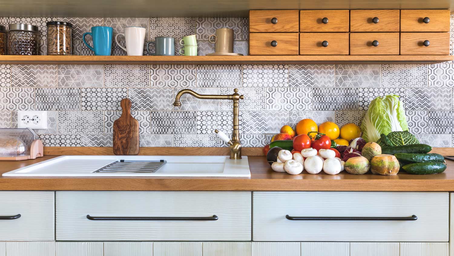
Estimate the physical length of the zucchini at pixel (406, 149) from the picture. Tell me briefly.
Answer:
It's 0.2m long.
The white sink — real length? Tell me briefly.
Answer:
Approximately 1.0m.
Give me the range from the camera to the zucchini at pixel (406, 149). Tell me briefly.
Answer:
Estimated at 1.8m.
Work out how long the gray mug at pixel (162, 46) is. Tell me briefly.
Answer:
Estimated 0.1m.
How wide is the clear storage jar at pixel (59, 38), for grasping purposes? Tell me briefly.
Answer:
Best guess: 0.1m.
